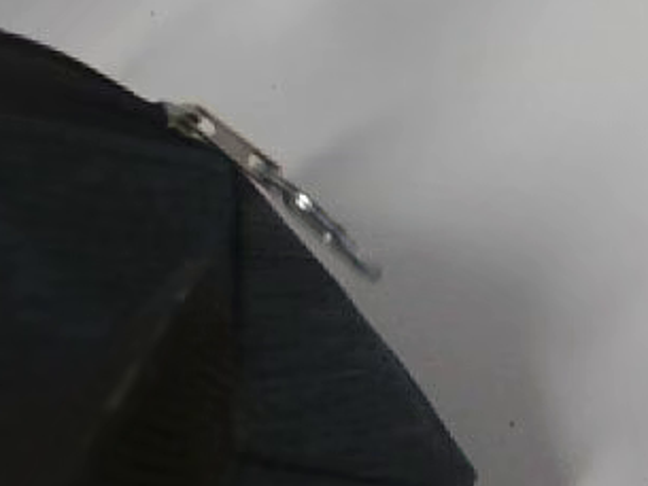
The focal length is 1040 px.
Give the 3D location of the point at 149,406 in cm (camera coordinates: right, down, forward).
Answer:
(-1.5, 1.4, 9.6)

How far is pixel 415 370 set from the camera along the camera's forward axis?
32.3cm

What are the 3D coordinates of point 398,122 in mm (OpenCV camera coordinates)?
(26, -43, 374)

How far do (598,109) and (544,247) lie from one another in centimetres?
5.7

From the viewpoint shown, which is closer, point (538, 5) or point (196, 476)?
point (196, 476)

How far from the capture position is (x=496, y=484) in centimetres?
30.1

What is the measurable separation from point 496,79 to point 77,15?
0.185 meters

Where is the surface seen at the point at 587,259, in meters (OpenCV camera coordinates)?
(0.083, 0.006, 0.325)

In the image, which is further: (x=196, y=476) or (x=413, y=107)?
(x=413, y=107)

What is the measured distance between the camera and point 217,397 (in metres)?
0.116

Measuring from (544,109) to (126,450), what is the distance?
0.290 meters

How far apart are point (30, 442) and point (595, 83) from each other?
0.303 metres

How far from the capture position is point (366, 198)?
36.1 centimetres

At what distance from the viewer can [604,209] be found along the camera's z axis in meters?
0.332

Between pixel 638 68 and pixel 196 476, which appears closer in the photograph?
pixel 196 476

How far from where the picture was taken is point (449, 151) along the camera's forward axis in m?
0.361

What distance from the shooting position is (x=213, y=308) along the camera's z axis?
11.3 cm

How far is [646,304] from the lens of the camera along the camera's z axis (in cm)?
31.2

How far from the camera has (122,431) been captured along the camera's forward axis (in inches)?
3.53
